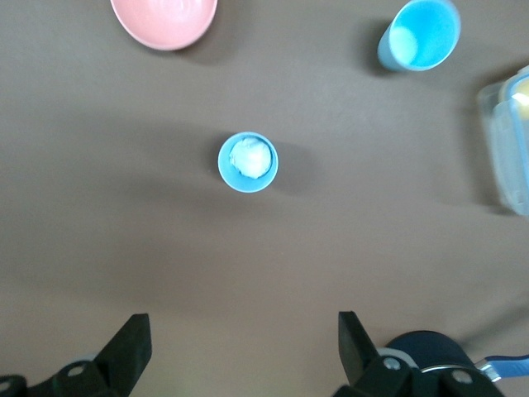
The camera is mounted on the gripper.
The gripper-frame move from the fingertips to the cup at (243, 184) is 0.02 m to the left, 0.05 m up and 0.31 m forward.
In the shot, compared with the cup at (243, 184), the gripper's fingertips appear lower.
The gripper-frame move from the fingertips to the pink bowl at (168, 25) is 0.12 m to the left, 0.27 m up and 0.30 m forward.
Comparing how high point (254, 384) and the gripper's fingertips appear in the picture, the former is lower.
